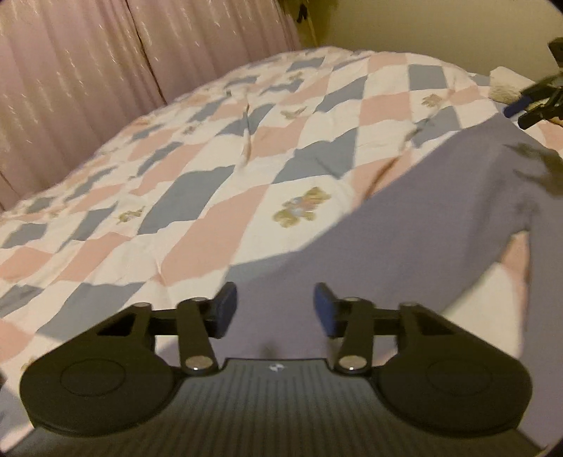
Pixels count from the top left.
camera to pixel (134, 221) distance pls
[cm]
44.5 cm

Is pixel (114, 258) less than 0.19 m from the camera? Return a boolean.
false

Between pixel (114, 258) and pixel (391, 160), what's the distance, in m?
0.480 m

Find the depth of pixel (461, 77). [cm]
56.3 cm

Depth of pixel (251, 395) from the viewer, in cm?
4.9 cm

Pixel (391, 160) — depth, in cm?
37.8 cm

